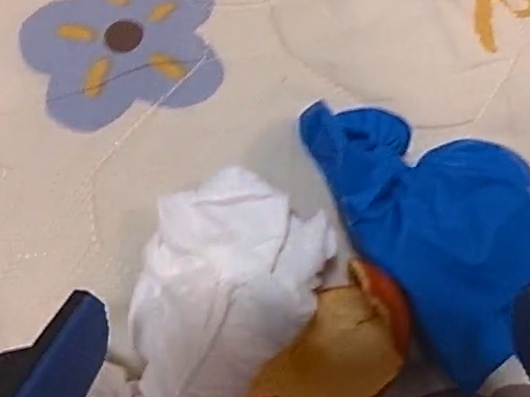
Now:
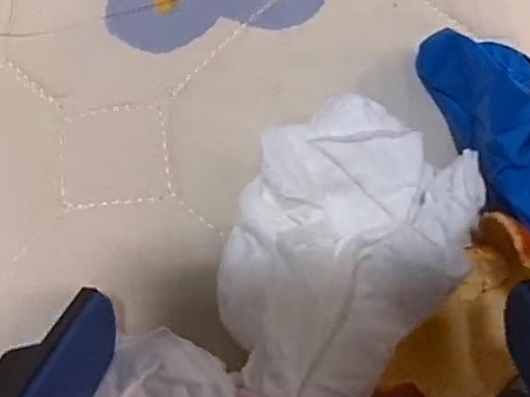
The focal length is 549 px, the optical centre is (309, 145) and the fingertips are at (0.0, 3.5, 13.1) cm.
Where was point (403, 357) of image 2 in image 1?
[270, 375]
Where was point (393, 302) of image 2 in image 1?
[255, 332]
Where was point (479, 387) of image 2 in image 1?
out of view
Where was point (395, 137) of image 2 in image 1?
[262, 199]
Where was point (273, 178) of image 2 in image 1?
[166, 234]
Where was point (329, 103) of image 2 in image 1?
[215, 172]
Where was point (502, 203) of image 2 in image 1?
[356, 251]
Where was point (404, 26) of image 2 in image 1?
[292, 97]
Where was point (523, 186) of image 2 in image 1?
[376, 236]
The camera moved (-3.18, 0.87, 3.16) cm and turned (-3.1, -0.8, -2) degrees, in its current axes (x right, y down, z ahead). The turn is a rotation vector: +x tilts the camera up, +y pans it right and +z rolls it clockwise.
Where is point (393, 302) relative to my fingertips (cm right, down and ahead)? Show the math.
In image 1: (255, 332)
Lens distortion: small
Without the rotation = (255, 332) rotated by (3.1, 0.8, 2) degrees = (258, 297)
Shift in x = 258 - 393 = -135 px
Pixels from centre = 258 - 309 = -51 px
Depth = (focal length * move right - pixels from centre * move ahead) / shift = (549 * (-3.18) - (-51) * 3.16) / (-135) = (-1745.82 - (-161.16)) / (-135) = -1584.66 / (-135) = 11.7 cm
Right of the camera ≈ 1.9 cm
Down from the camera ≈ 3.5 cm
Offset = (right, down, depth) - fingertips = (1.9, 3.5, 11.7) - (0.0, 3.5, 13.1) = (1.9, 0.0, -1.4) cm
Would the fingertips close on that exact spot? yes
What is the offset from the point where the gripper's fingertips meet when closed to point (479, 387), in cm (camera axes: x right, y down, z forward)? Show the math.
In image 1: out of view, so can't triangulate
Estimated depth ≈ 11.6 cm
Right of the camera ≈ 4.0 cm
Down from the camera ≈ 5.7 cm
Offset = (right, down, depth) - fingertips = (4.0, 5.7, 11.6) - (0.0, 3.5, 13.1) = (4.0, 2.2, -1.5) cm
Would the fingertips close on that exact spot? maybe
